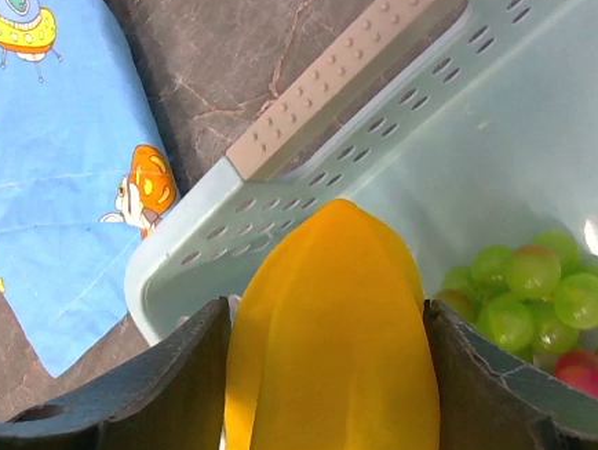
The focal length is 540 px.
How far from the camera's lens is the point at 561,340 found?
17.0 centimetres

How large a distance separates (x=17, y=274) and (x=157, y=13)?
0.581 feet

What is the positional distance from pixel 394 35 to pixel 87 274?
0.232 meters

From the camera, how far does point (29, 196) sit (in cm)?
31.4

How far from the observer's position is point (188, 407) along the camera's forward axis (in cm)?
10.1

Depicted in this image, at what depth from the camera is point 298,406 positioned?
0.122m

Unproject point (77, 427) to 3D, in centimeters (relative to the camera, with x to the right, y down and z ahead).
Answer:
(-2.7, 2.5, 6.6)

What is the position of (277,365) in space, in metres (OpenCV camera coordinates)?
(-0.005, 0.033, 0.126)

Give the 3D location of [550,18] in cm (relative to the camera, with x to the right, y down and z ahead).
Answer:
(9.2, -7.5, 19.2)

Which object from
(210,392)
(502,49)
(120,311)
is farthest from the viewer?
(120,311)

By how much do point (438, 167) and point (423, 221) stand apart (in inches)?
0.89

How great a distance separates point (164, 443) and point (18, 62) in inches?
10.53

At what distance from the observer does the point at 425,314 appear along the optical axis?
141 millimetres

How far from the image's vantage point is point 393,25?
0.139 metres

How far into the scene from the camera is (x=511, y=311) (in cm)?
17.4

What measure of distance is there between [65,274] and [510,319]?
247 mm

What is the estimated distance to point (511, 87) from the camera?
0.200m

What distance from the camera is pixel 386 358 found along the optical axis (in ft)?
0.417

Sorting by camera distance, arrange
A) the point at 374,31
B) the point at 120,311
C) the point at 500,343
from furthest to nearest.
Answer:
the point at 120,311 → the point at 500,343 → the point at 374,31

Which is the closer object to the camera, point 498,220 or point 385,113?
point 385,113

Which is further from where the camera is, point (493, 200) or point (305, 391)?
point (493, 200)

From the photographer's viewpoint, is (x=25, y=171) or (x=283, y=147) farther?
(x=25, y=171)

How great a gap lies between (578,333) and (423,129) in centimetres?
9.6
